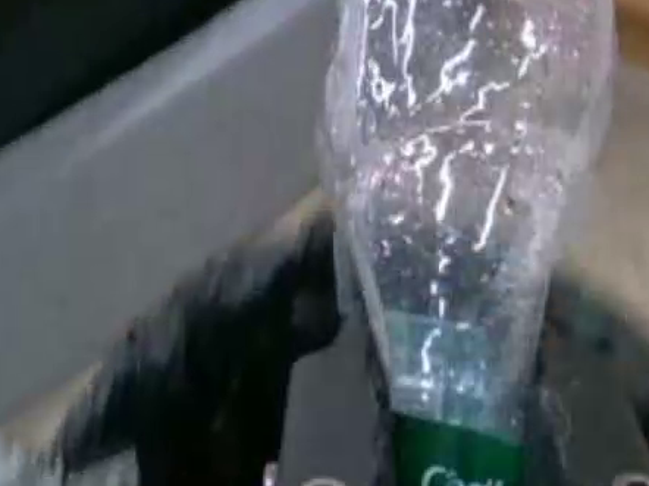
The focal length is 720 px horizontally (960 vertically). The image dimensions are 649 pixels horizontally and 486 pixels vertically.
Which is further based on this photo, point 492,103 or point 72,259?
point 72,259

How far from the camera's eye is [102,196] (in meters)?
0.70

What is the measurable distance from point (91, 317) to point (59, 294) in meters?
0.04

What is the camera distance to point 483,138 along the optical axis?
11.9 cm

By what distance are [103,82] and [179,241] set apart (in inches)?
5.53

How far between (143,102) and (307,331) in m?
0.46

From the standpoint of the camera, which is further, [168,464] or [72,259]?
[72,259]

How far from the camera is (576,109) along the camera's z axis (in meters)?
0.12

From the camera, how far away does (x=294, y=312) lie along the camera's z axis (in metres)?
0.29

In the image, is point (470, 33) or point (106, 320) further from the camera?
point (106, 320)

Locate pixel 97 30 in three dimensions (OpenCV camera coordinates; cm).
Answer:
(-20.6, -14.4, 68.9)

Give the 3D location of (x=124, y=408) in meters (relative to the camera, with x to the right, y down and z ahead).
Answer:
(-0.077, 0.049, 0.280)

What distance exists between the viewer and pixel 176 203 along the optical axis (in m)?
0.75

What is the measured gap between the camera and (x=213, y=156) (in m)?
0.76

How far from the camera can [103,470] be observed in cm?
27.3

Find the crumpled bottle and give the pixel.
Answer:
[464, 157]

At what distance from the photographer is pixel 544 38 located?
0.12m

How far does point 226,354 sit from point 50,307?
47.5 cm
